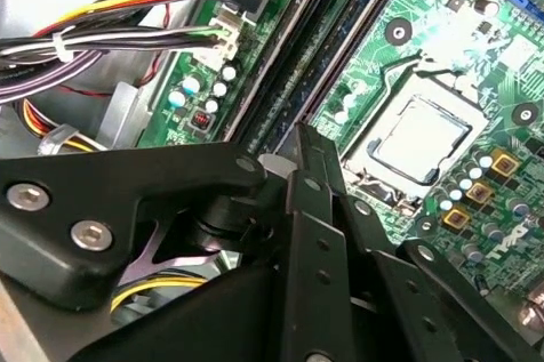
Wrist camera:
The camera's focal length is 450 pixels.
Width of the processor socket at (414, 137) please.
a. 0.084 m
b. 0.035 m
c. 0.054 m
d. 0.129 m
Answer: c
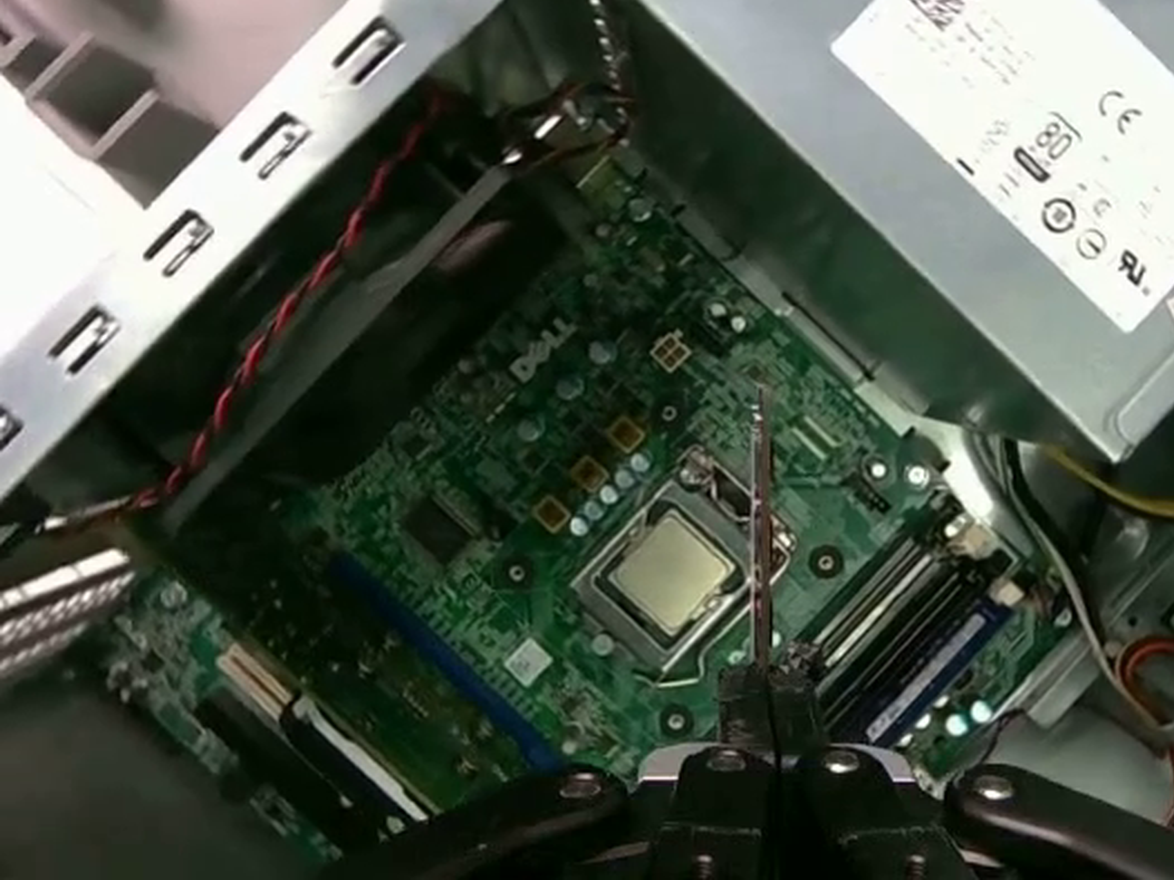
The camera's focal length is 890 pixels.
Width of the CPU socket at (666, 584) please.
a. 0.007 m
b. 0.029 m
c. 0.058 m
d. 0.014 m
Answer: c
